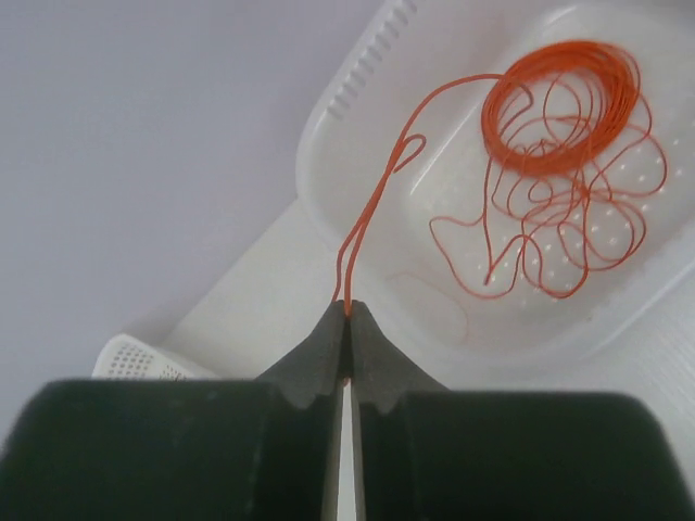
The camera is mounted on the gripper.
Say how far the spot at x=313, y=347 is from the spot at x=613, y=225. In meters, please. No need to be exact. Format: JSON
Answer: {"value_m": 0.35}
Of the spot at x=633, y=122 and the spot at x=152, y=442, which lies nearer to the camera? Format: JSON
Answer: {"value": "spot at x=152, y=442"}
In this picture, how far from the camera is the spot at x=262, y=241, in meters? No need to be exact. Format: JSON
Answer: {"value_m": 0.61}
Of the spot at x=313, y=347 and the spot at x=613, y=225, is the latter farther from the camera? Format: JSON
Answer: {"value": true}
